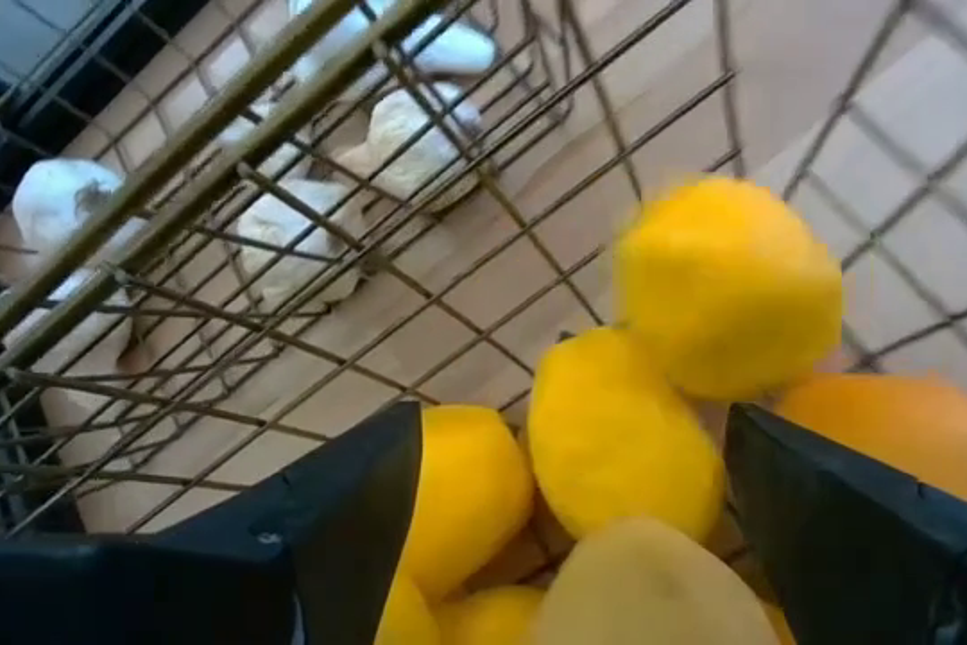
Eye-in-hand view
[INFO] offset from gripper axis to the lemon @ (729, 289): 44 millimetres to the right, then 17 millimetres up.
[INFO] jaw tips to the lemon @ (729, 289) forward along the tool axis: 38 millimetres.
